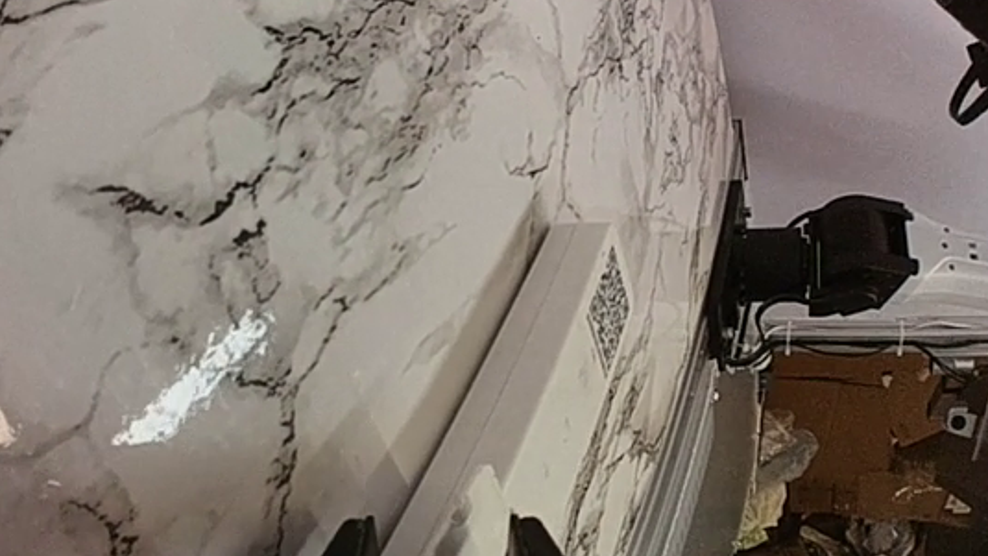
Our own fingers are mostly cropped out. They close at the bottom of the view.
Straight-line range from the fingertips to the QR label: 3.6 inches.
